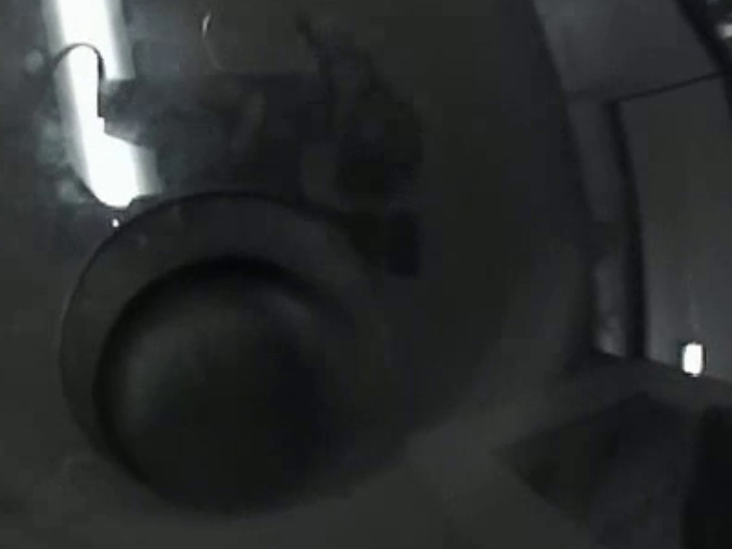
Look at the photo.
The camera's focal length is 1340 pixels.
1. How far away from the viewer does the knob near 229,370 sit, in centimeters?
21.9 cm, roughly.
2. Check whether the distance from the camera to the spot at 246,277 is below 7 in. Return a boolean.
False
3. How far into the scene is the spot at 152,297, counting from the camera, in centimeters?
About 22.1 cm from the camera.
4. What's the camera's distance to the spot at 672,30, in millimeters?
Roughly 294 mm from the viewpoint.
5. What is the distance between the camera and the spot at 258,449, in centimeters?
About 22.2 cm from the camera.
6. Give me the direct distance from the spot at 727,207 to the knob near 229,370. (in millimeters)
roughly 131 mm
